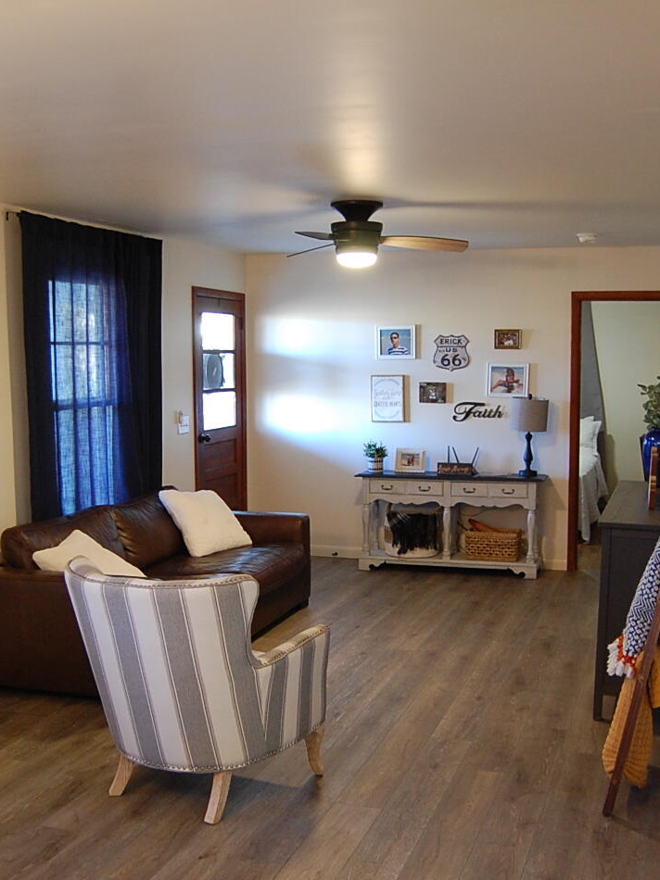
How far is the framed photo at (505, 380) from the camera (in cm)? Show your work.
Edge pixels: (487, 380), (529, 380)
Actual size ≈ 32.5 cm
Size in the image = 529 - 487 = 42 px
Focal length ≈ 1040 px
Distance = focal length · actual size / size in the image = 1040 · 32.5 / 42 = 804.8 cm
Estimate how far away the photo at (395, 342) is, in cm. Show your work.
Edge pixels: (377, 342), (417, 342)
Actual size ≈ 30.6 cm
Size in the image = 417 - 377 = 40 px
Distance = focal length · actual size / size in the image = 1040 · 30.6 / 40 = 795.6 cm
